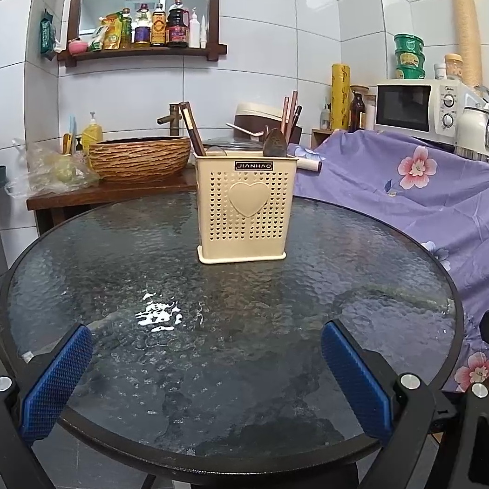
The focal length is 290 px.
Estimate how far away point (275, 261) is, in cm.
42.8
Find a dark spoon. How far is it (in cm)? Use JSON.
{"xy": [275, 143], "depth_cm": 39.3}
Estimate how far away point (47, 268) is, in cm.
39.9
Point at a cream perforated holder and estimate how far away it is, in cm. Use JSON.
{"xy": [244, 208], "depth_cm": 39.1}
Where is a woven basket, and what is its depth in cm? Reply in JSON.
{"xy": [139, 159], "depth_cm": 87.9}
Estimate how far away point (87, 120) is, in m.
1.156
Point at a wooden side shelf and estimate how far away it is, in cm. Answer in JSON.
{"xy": [97, 194], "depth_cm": 85.7}
